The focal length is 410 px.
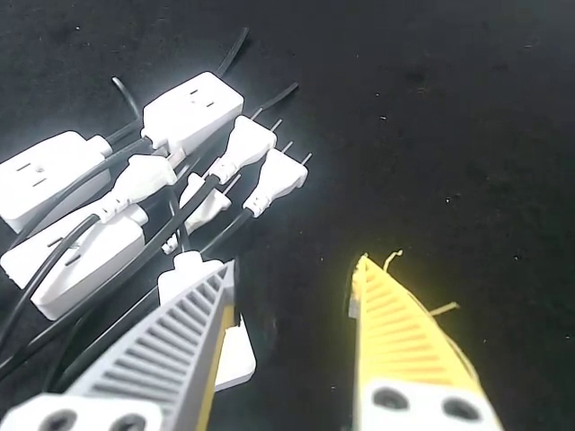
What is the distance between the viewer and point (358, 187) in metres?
0.237

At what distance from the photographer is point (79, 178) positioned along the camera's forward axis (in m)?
0.186

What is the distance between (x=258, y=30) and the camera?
1.012 ft

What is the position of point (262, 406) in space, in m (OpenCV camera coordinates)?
(-0.006, 0.081, 0.168)

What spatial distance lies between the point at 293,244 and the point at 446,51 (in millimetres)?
216

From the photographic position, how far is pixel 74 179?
185 mm

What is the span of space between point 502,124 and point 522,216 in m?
0.076

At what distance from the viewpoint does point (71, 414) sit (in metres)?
0.070

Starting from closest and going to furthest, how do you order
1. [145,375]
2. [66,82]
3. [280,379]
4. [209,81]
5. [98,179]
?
1. [145,375]
2. [280,379]
3. [98,179]
4. [209,81]
5. [66,82]

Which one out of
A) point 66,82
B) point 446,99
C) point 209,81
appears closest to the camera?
point 209,81

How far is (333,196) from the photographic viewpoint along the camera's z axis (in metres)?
0.231

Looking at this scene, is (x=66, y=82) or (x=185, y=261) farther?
(x=66, y=82)

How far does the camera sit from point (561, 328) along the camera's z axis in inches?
7.99

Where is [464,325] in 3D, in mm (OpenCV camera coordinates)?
(90, 56, 198)

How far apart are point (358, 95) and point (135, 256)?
18.6 cm

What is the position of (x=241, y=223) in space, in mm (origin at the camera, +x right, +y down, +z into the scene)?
(-17, 7, 196)

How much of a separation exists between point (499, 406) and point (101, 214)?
0.626 feet

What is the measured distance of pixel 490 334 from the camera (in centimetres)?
19.7

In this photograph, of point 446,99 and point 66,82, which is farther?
point 446,99

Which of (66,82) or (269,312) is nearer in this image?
(269,312)

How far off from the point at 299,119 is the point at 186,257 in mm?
125

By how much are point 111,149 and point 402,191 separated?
0.161 m

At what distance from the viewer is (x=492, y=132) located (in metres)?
0.275
